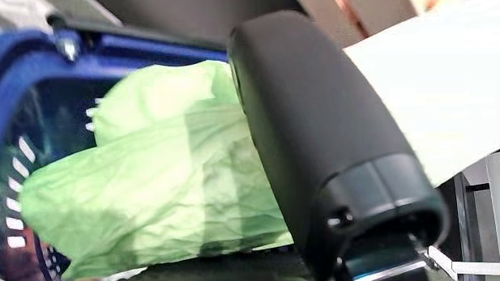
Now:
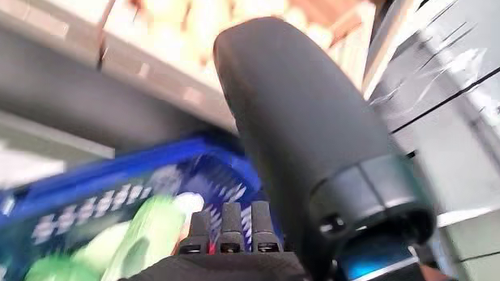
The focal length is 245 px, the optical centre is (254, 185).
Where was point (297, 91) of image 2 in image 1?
moved
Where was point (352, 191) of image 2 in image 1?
moved
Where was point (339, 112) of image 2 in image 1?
moved
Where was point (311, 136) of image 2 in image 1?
moved
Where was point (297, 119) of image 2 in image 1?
moved
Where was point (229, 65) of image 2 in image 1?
moved
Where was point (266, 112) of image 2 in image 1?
on the gripper
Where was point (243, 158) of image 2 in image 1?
hidden
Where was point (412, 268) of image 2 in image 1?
on the gripper
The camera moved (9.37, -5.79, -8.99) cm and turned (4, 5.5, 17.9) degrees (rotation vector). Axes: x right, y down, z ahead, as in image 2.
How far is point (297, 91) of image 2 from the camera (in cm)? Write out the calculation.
Same point in image 1: it moved, so can't triangulate
Depth by eye: about 6.7 cm
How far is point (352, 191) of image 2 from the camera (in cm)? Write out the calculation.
Same point in image 1: it moved, so can't triangulate
Depth by eye: about 5.2 cm
